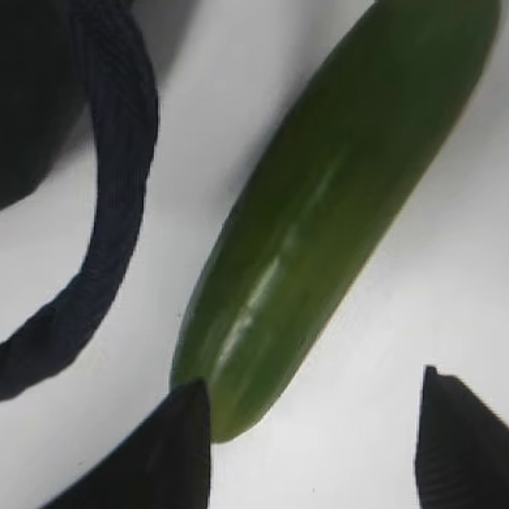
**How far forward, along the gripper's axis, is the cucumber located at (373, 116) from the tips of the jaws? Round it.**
Roughly 9 centimeters

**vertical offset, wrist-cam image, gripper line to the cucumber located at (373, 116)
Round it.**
4 centimeters up

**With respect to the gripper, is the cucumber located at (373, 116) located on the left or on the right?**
Right

